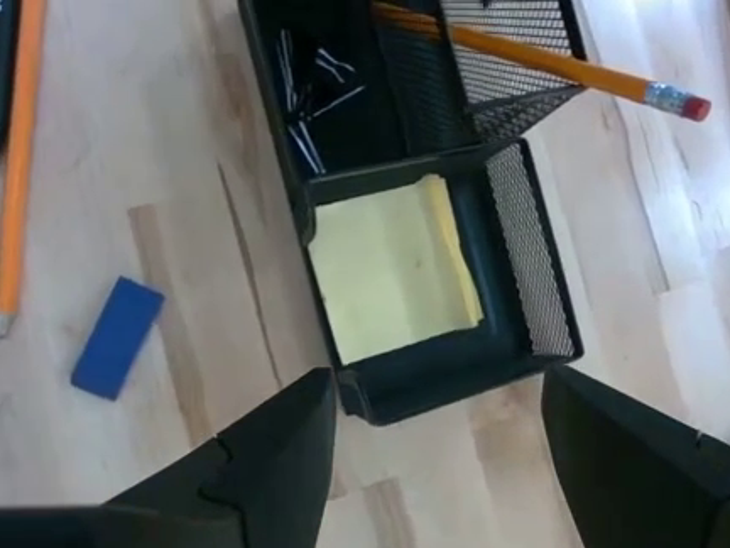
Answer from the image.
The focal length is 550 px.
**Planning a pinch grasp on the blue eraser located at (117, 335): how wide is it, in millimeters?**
Around 21 millimeters, I'd say.

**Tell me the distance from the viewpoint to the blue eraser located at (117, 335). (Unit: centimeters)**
Looks like 23.3 centimeters.

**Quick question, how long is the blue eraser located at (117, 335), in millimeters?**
It comes to about 51 millimeters.

